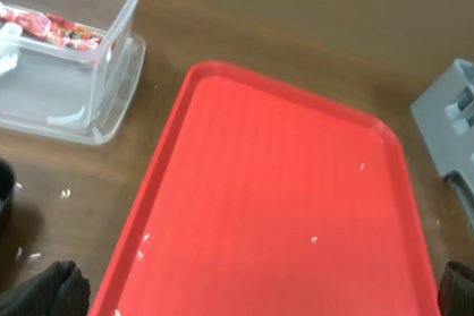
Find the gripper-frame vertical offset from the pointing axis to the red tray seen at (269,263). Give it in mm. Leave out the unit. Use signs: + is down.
169
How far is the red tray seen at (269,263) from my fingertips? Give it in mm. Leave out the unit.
251
